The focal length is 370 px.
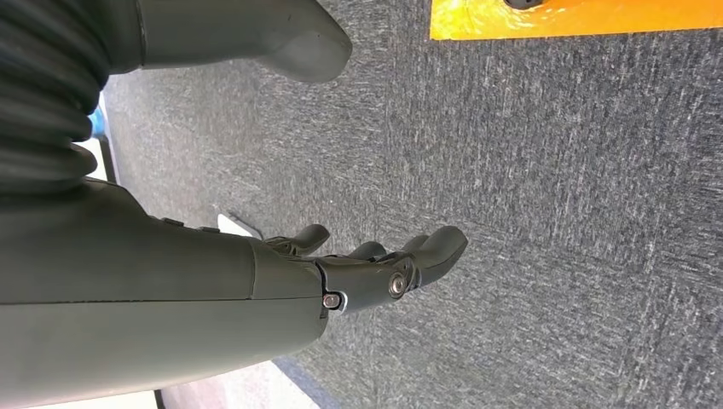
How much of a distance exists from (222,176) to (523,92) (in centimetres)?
104.4

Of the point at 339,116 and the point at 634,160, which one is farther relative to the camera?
the point at 339,116

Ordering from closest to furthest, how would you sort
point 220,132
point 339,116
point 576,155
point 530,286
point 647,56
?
1. point 647,56
2. point 576,155
3. point 530,286
4. point 339,116
5. point 220,132

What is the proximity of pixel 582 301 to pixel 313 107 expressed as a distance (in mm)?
653

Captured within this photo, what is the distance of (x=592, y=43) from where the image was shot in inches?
17.63

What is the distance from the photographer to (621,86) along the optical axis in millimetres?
437

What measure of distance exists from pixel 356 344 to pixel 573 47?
773 mm

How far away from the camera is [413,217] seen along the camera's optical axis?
71.4 centimetres

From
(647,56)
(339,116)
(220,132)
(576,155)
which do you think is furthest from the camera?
(220,132)

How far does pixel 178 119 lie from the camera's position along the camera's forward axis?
1.452 metres

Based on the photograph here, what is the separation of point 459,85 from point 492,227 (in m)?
0.235

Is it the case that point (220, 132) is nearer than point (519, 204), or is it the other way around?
point (519, 204)

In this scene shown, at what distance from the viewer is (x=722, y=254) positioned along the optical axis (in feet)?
1.342

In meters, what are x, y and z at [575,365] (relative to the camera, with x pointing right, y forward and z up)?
(0.326, 0.553, -0.237)

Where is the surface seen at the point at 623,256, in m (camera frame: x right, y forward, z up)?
(0.345, 0.477, -0.062)

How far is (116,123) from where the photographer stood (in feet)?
7.108

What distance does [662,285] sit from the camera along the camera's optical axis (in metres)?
0.454

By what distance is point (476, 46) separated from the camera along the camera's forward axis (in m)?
0.550

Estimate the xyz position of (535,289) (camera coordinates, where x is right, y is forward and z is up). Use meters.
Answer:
(0.274, 0.570, -0.125)

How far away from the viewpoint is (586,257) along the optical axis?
1.669ft

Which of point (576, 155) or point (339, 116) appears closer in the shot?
point (576, 155)

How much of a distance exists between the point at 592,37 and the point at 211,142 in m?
1.165

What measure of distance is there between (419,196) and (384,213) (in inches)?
3.96
